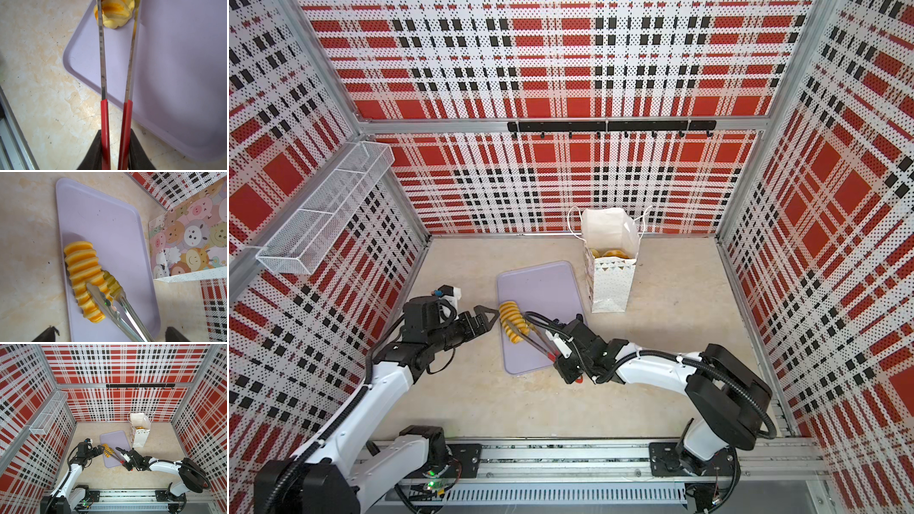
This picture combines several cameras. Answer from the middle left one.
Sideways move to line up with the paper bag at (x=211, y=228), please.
0.242 metres to the right.
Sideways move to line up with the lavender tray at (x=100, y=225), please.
0.023 metres to the left.
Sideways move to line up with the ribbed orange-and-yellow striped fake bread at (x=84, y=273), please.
0.043 metres to the left.
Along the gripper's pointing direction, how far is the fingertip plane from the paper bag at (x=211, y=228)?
0.221 metres.
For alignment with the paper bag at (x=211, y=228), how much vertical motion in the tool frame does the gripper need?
0.043 metres up.
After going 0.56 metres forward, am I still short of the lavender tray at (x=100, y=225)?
No.
